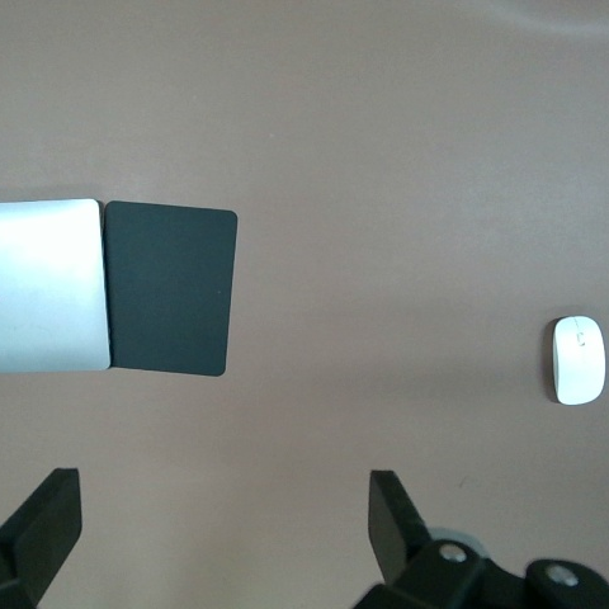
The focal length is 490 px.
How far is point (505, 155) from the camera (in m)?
0.59
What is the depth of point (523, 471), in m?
0.64
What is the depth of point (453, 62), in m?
0.58
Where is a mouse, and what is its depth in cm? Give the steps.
Position in the image: (579, 360)
Edge pixels: (576, 316), (581, 403)
Size in the image = sqrt((581 - 576)**2 + (403 - 316)**2) = 87 px
Actual size ~ 11.1 cm
Depth = focal length * actual size / size in the image = 490 * 11.1 / 87 = 62.5 cm
